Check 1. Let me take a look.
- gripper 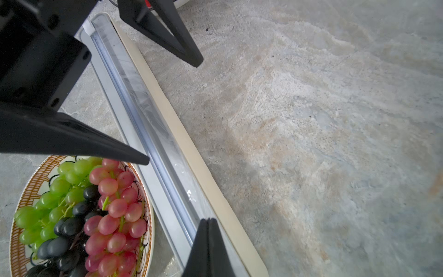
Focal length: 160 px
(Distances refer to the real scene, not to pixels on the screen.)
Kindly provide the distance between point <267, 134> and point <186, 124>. Around 10.7 cm.
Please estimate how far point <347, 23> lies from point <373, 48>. Just about 4.2 cm.
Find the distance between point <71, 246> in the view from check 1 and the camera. 16.9 cm from the camera.
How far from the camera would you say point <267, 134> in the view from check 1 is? Somewhere near 19.2 cm.
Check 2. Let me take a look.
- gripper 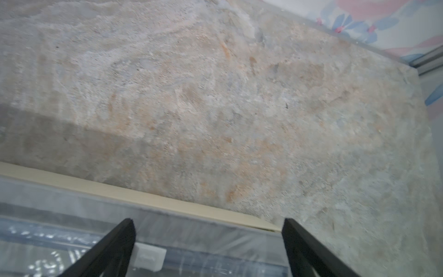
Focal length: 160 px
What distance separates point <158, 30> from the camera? I'd estimate 21.2 cm.
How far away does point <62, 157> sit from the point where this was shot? The depth is 15.5 cm.
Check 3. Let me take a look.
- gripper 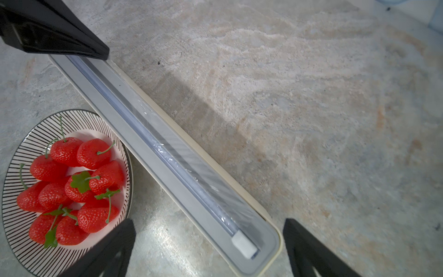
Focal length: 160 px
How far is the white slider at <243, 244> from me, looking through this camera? 13.5 cm or so.
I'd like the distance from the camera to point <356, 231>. 18.0 cm, roughly.
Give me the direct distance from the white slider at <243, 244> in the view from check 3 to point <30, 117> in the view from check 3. 40.2 cm
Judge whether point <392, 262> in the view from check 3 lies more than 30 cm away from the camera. no
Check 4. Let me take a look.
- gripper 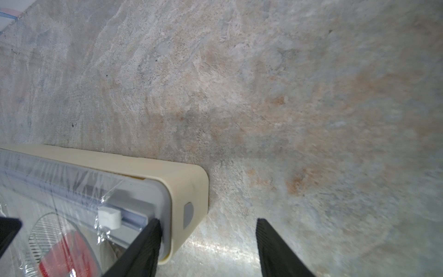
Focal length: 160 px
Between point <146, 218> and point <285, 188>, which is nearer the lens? Looks like point <146, 218>.
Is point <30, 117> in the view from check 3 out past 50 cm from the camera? no
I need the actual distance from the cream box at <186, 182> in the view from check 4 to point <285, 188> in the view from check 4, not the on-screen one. Around 8.0 cm.
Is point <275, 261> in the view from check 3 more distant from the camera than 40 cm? no
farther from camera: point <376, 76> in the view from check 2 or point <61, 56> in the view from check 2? The farther one is point <376, 76> in the view from check 2.
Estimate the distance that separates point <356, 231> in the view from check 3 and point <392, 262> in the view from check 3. Around 4.3 cm.
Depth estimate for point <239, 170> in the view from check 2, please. Maybe 19.6 cm.
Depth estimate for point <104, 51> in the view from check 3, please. It's 18.3 cm away.
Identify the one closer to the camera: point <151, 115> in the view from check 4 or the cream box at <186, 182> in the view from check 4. That's the cream box at <186, 182> in the view from check 4.
